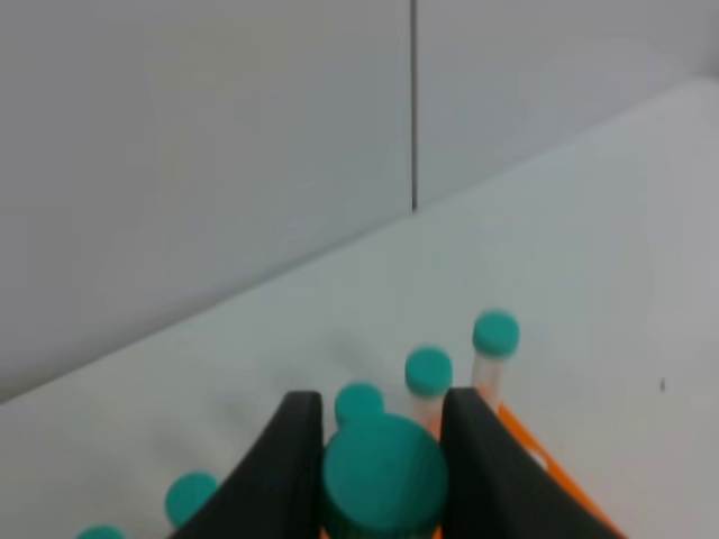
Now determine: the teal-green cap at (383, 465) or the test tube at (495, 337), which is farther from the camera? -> the test tube
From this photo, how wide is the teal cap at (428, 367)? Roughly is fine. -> 2 centimetres
